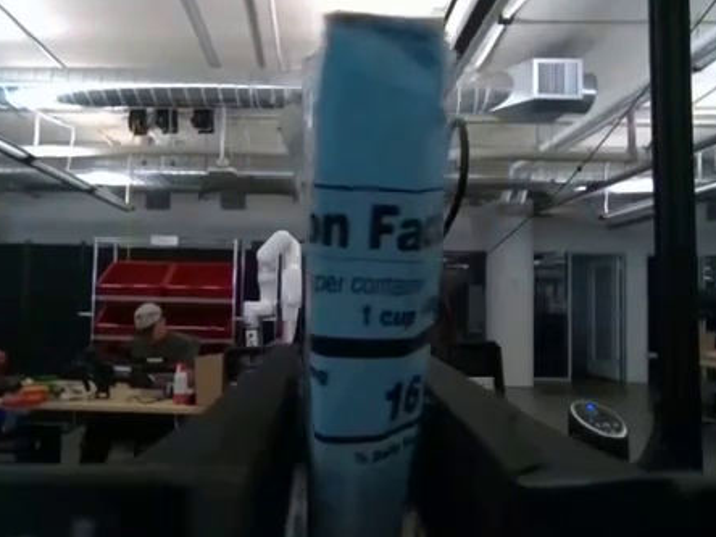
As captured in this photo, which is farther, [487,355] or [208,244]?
[208,244]

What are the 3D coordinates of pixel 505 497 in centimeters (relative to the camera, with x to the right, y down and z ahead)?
(1.8, 2.8, 6.4)

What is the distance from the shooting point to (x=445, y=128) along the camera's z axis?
0.074 m

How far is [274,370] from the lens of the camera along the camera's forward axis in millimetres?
89

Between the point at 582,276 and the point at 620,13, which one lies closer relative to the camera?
the point at 620,13

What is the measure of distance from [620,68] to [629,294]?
2571mm

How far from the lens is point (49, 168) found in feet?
14.981

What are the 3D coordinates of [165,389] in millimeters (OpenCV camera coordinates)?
(-1100, 689, 2862)

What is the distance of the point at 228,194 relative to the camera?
5046mm

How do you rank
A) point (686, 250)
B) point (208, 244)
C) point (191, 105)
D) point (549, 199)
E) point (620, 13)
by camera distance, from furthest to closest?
point (549, 199) > point (208, 244) > point (191, 105) > point (620, 13) > point (686, 250)

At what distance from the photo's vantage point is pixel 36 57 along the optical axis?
3.732m

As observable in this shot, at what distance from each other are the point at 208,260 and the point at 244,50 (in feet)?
5.813

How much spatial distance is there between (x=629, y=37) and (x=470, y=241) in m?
2.449

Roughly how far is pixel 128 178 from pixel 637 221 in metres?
5.303

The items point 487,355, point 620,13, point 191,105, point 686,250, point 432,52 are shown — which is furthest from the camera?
point 191,105

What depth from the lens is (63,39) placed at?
355.1 centimetres

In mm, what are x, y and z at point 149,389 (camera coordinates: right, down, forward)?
(-1198, 693, 2867)

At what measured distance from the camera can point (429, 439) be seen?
8.7cm

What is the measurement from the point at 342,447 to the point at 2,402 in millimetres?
3180

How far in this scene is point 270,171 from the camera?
4.807m

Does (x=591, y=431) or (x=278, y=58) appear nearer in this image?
(x=591, y=431)

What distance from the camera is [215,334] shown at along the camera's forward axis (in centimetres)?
418.8

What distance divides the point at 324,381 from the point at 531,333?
598.7 cm
